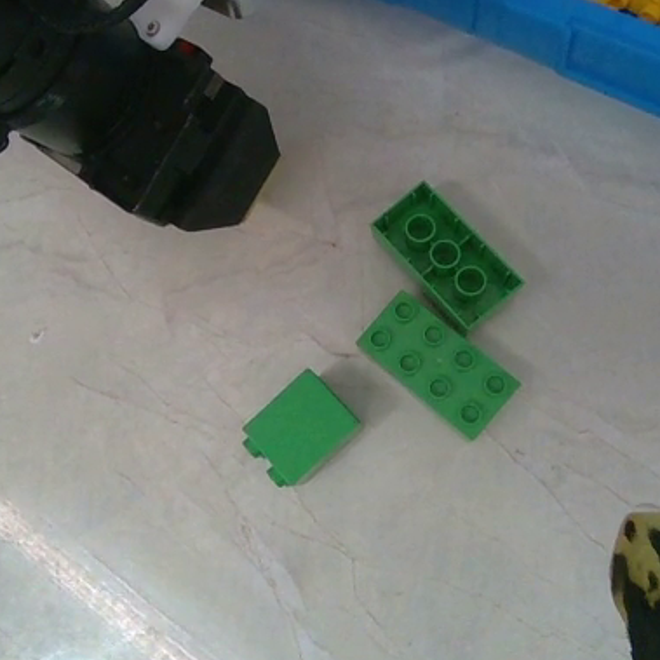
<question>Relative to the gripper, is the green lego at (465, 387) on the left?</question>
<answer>No.</answer>
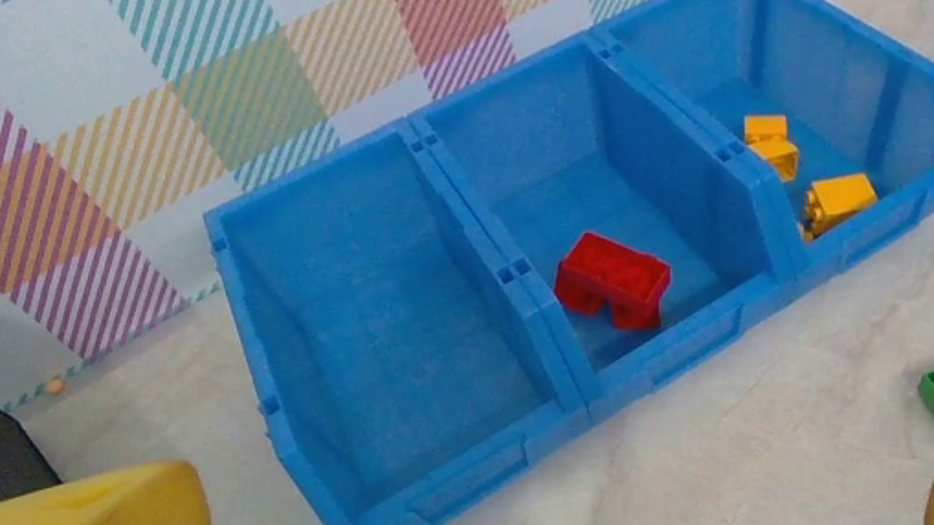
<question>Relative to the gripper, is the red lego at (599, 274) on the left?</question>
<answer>No.</answer>
